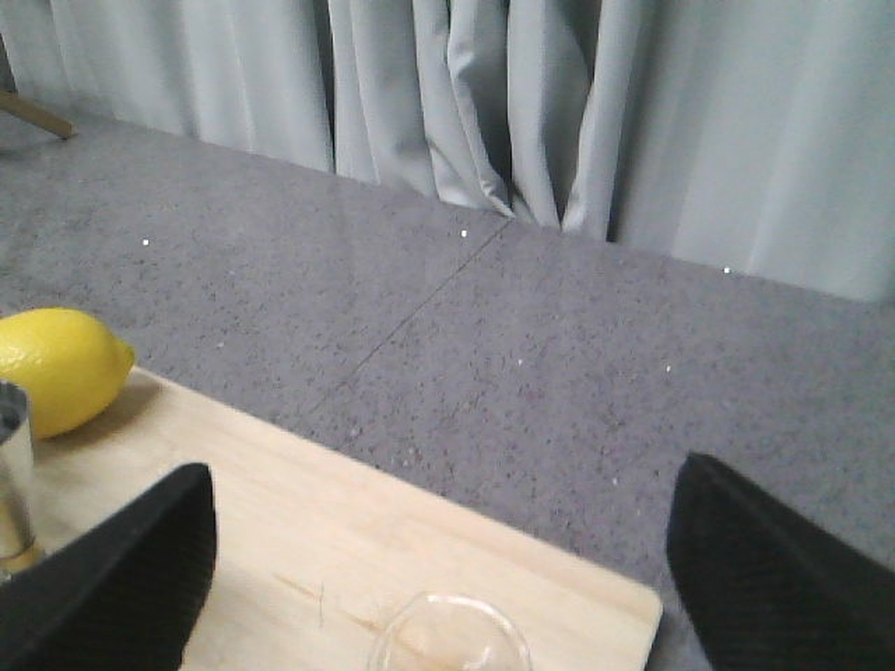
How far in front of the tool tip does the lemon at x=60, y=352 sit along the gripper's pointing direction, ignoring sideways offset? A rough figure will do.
21 cm

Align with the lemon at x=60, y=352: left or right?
left

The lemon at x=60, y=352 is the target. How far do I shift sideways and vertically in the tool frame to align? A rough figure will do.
19 cm left and 6 cm down

